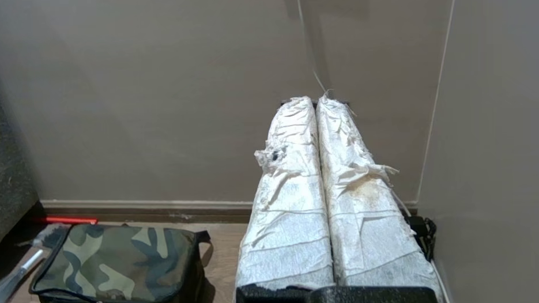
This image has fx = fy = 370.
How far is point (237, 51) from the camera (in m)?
0.90
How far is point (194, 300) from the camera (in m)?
0.85
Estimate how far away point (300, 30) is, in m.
0.88
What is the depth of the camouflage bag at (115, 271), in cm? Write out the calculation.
Actual span ≈ 34.5 cm
Endpoints: (39, 271), (203, 271)
Span in pixels = 203 - 39 = 164 px
Depth = focal length · actual span / span in pixels = 370 · 34.5 / 164 = 77.8 cm
